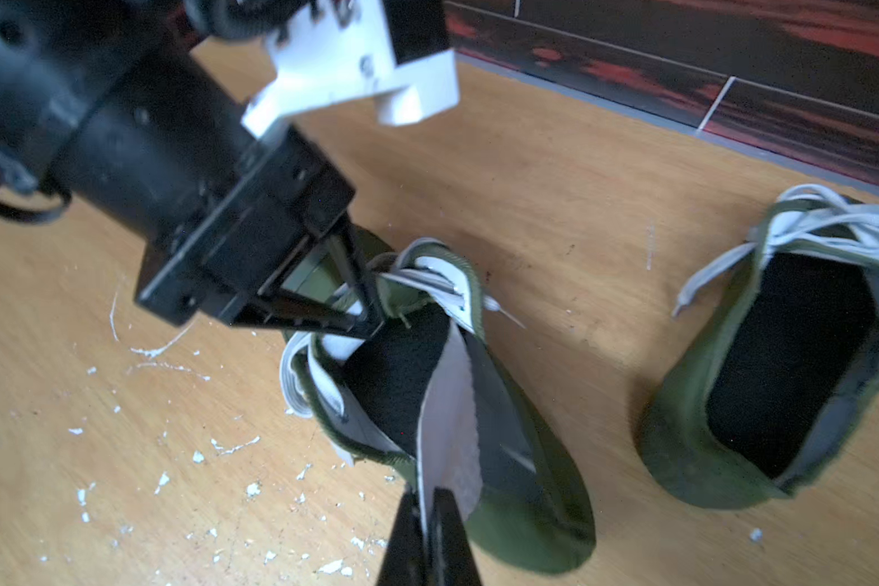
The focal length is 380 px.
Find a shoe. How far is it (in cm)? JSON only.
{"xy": [832, 307], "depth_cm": 26.6}
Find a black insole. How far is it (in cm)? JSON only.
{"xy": [802, 333], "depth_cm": 26.0}
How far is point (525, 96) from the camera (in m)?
0.427
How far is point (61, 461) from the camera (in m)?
0.282
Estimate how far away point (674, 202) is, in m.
0.342
